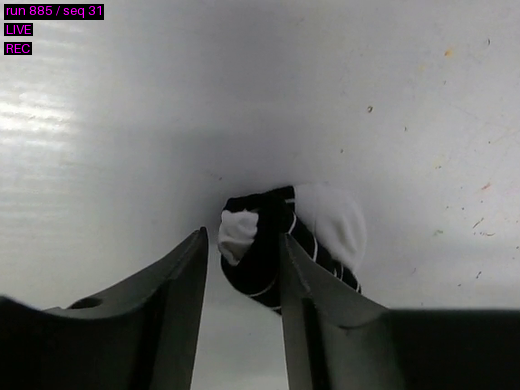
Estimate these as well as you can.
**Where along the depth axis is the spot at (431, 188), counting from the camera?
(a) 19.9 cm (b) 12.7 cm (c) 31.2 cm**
(a) 19.9 cm

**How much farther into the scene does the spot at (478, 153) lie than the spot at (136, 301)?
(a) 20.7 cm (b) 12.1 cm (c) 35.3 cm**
(b) 12.1 cm

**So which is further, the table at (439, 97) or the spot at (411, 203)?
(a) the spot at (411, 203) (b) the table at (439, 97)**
(a) the spot at (411, 203)

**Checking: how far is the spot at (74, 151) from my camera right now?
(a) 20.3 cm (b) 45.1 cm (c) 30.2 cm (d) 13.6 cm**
(d) 13.6 cm

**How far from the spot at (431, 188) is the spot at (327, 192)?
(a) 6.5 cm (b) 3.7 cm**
(a) 6.5 cm

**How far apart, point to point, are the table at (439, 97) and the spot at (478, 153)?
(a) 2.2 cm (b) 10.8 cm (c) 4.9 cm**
(c) 4.9 cm

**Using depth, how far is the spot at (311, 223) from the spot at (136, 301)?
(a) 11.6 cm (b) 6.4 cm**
(a) 11.6 cm

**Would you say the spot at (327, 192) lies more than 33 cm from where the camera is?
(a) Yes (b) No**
(b) No

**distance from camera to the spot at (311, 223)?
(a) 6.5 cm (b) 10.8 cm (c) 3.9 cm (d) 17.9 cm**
(d) 17.9 cm

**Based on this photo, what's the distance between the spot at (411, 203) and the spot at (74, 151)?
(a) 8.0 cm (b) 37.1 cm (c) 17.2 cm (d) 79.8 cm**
(c) 17.2 cm

